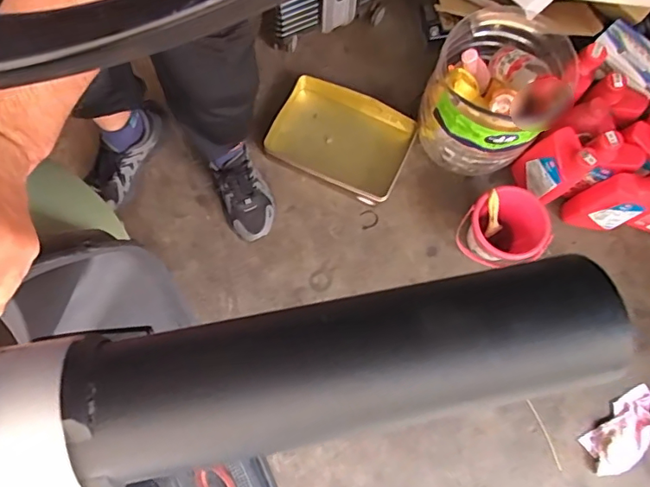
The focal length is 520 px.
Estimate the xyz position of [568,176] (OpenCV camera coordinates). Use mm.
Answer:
(479, -133, 1039)

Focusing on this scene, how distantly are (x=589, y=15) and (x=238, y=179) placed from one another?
2.709ft

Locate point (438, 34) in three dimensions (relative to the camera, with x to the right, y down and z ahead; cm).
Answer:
(26.3, -48.8, 121.2)

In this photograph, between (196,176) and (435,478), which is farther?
(196,176)

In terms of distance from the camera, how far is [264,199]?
3.777ft

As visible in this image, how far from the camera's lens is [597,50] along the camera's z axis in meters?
1.050

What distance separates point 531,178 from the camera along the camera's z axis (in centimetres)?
114.0

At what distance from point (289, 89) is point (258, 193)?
311 millimetres

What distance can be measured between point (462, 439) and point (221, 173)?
74.0cm

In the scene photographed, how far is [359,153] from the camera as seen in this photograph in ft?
4.054

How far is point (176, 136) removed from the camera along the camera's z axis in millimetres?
1213

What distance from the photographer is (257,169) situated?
1195 millimetres

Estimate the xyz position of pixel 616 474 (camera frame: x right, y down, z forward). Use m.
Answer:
(0.590, 0.468, 1.071)

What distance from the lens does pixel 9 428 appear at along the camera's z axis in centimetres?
6.9

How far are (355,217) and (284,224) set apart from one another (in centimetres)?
17.0

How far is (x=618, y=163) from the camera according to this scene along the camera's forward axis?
3.457ft

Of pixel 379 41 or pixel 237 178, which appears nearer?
pixel 237 178

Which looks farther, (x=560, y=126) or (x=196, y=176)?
(x=196, y=176)

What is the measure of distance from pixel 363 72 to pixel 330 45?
109mm

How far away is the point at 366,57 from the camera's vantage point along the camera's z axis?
131.6 cm

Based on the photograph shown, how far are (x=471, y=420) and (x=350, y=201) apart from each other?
53.0 cm
